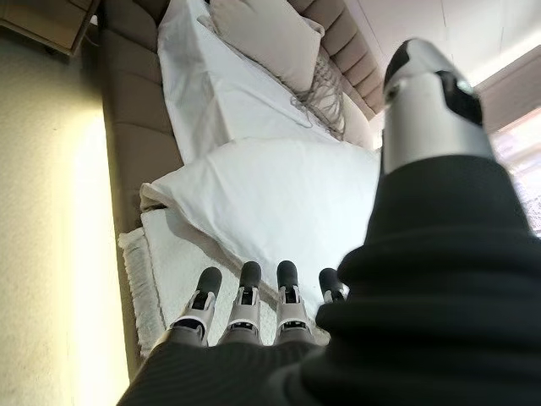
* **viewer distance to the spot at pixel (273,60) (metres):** 1.174
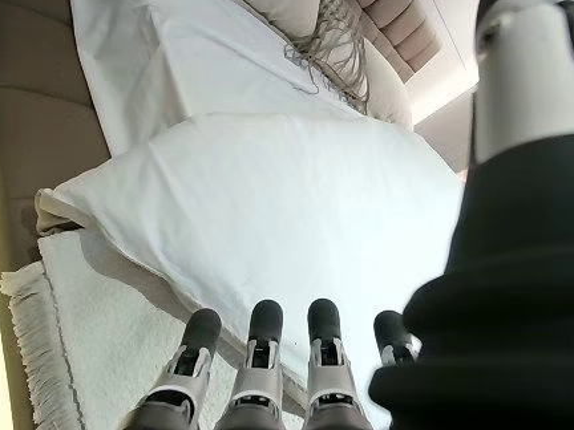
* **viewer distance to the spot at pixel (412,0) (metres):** 1.992
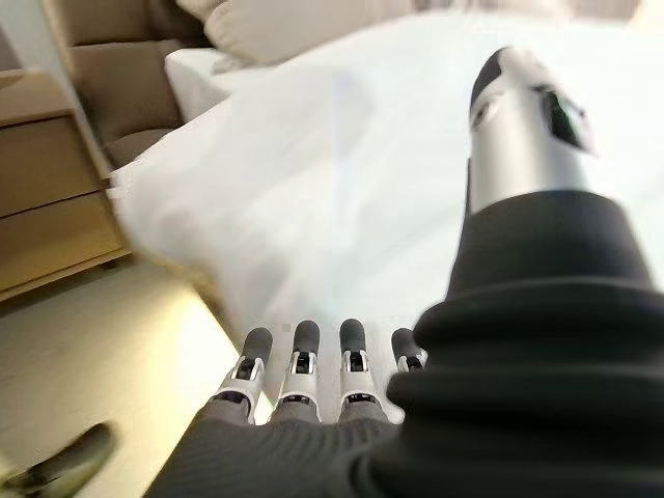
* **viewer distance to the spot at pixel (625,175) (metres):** 0.219
